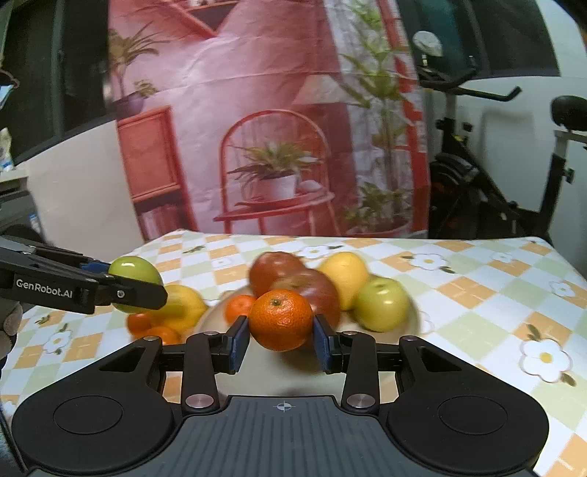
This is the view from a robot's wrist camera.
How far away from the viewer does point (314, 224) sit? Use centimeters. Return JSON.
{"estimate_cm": 104.2}

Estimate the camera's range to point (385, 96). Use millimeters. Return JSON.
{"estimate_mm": 929}

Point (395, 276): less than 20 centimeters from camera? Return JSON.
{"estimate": false}

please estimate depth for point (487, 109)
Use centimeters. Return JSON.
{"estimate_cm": 92.2}

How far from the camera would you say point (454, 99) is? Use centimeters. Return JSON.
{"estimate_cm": 87.9}

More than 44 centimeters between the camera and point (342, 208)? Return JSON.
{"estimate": true}

